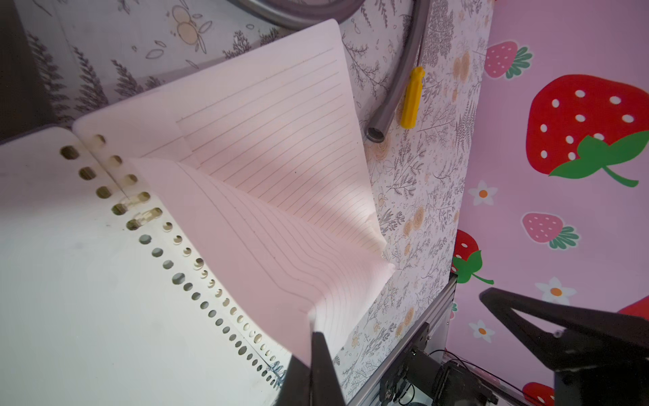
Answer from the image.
farther target (the spot at pixel (x=414, y=194), the spot at pixel (x=200, y=272)): The spot at pixel (x=414, y=194)
more distant of the spot at pixel (x=140, y=99) / the spot at pixel (x=508, y=167): The spot at pixel (x=508, y=167)
real distance the spot at pixel (x=414, y=194) to the spot at pixel (x=299, y=198): 23.8 cm
measured depth of the spot at pixel (x=483, y=89): 52.5 cm
the spot at pixel (x=82, y=282) vs the spot at pixel (x=299, y=198) closest: The spot at pixel (x=82, y=282)
